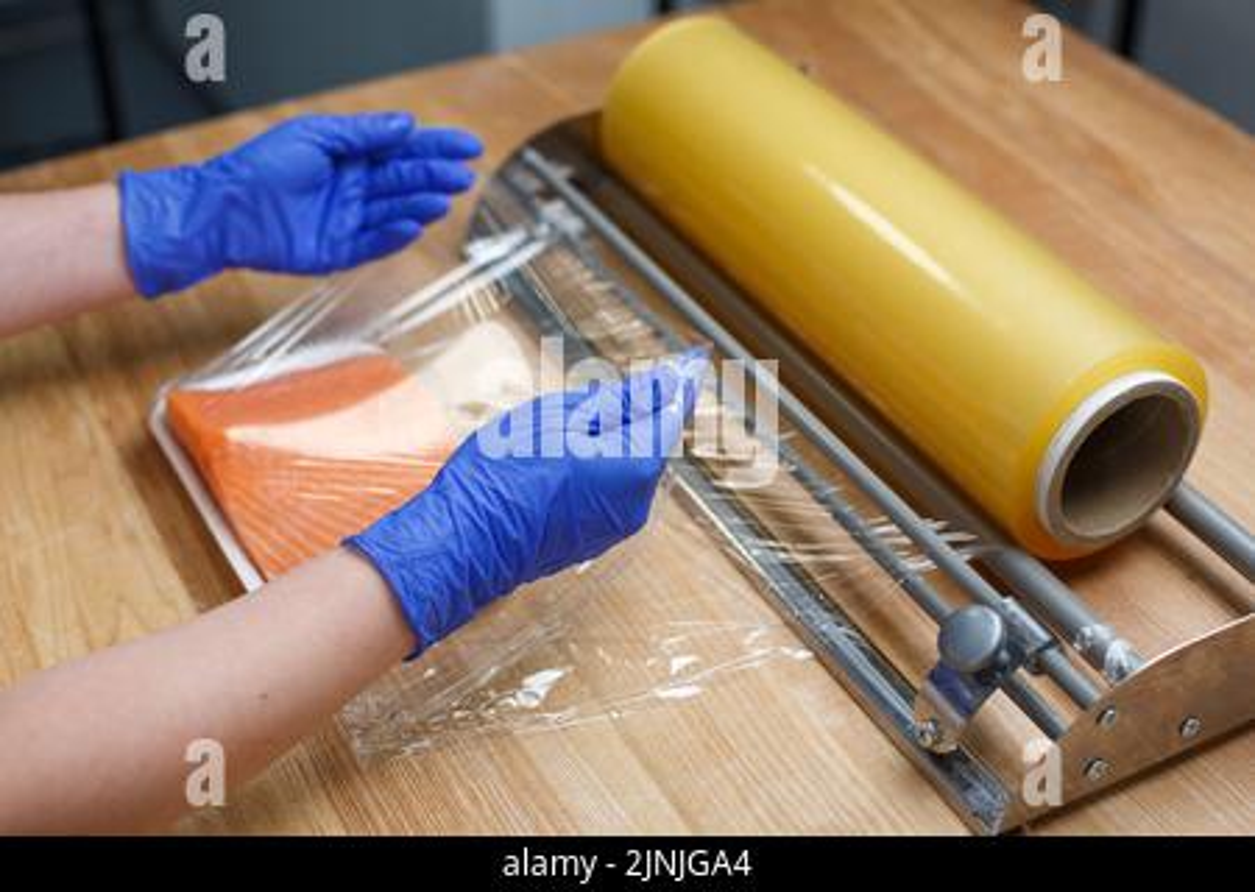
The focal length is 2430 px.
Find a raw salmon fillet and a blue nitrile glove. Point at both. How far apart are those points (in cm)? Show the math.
Raw salmon fillet: at (313, 452), depth ≈ 132.2 cm
Blue nitrile glove: at (534, 494), depth ≈ 120.3 cm
Gap across the image ≈ 12.6 cm
Depth gap = 132.2 − 120.3 = 11.9 cm
Distance = √(gap across the image² + depth gap²) = √(12.6² + 11.9²) = 17.3 cm
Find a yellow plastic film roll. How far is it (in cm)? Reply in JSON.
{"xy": [907, 291], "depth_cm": 130.0}
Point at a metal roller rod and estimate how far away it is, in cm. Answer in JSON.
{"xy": [810, 483], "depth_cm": 131.2}
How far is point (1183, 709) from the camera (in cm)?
116.6
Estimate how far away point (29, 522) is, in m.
1.321
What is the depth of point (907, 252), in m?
1.310
